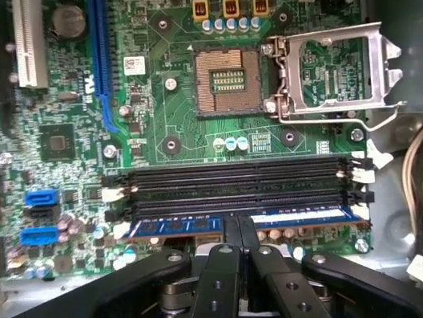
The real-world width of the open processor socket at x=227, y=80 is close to 4 cm.
